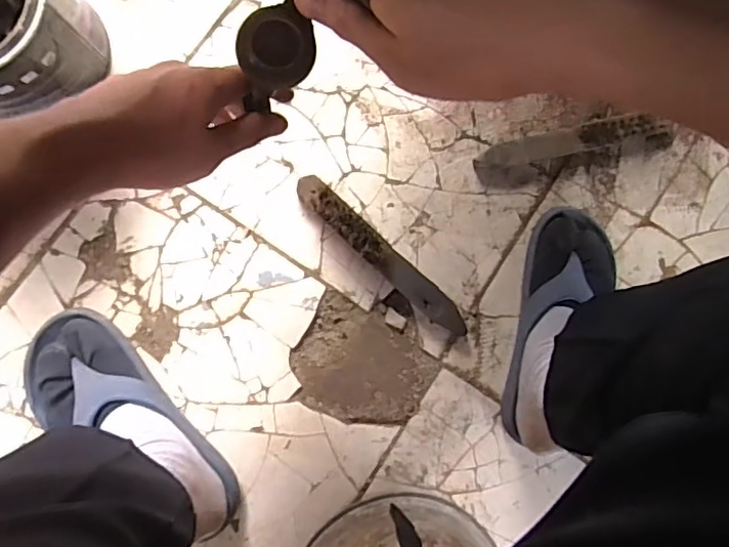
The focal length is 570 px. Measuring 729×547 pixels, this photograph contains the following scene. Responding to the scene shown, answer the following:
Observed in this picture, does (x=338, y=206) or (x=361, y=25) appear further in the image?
(x=338, y=206)

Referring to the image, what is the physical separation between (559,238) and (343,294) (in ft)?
0.79

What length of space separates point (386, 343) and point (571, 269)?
0.21 metres

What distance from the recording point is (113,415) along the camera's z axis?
524 mm

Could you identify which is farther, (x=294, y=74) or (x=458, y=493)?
(x=458, y=493)

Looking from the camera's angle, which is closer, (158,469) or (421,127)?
(158,469)

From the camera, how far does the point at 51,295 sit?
59.0 centimetres

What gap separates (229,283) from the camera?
0.61 metres

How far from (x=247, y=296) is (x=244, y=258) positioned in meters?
0.04

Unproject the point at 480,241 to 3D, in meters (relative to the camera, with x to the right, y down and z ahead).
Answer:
(0.131, -0.037, 0.636)

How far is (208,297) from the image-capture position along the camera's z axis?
60.8 cm

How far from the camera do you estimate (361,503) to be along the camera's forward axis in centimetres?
62.1

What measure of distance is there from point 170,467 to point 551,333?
35.1cm

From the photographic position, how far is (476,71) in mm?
207

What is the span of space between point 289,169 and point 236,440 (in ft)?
0.94

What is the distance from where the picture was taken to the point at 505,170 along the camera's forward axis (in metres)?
0.63

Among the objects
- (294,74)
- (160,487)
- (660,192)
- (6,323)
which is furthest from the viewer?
(660,192)

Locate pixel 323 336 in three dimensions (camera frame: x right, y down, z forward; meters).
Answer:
(-0.044, 0.066, 0.631)

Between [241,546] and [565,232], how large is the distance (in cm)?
45.8

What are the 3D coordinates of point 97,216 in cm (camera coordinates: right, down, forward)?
(-27.2, -6.0, 59.2)

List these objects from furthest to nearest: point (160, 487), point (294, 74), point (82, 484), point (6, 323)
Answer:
1. point (6, 323)
2. point (160, 487)
3. point (82, 484)
4. point (294, 74)

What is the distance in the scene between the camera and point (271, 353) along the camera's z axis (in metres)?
0.62

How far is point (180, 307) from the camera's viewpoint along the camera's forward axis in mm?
606
